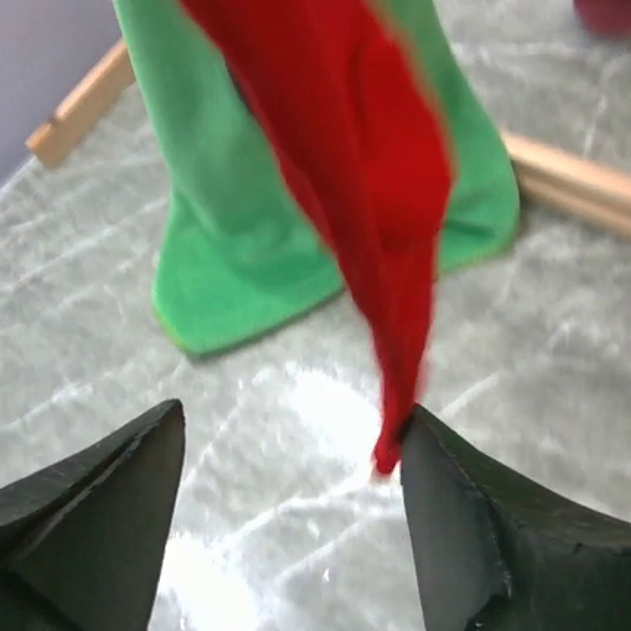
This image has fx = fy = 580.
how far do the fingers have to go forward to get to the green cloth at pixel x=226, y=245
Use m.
Around 0.184 metres forward.
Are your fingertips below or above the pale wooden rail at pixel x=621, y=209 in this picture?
The fingertips appear below the pale wooden rail at pixel x=621, y=209 in the picture.
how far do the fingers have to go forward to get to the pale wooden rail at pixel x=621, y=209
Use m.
Around 0.160 metres forward.
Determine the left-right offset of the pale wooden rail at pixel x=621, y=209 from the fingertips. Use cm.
16.3 centimetres to the right to line up with the pale wooden rail at pixel x=621, y=209.
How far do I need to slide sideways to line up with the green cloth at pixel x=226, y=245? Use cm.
Looks like 4.5 centimetres to the left.
